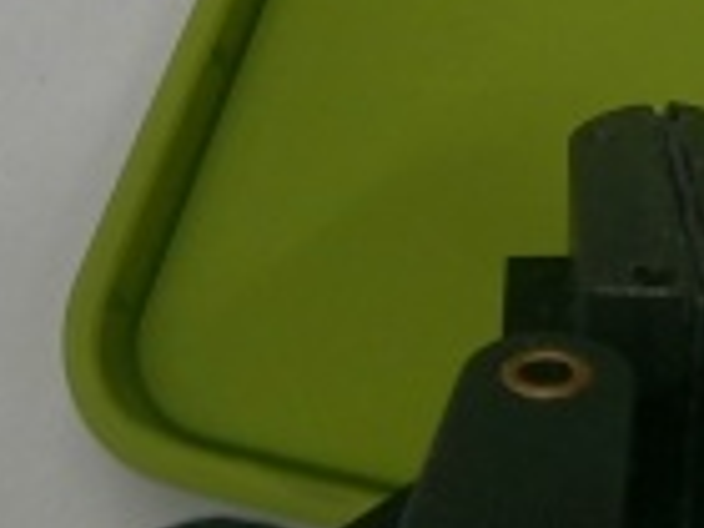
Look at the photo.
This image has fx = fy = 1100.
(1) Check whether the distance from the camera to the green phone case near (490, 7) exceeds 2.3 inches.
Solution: Yes.
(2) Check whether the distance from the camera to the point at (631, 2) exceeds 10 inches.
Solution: No.
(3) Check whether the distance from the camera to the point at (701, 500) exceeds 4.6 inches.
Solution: No.
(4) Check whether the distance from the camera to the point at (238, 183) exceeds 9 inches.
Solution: No.
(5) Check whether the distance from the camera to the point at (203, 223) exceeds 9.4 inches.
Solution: No.
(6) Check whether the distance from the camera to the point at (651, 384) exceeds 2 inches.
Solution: Yes.
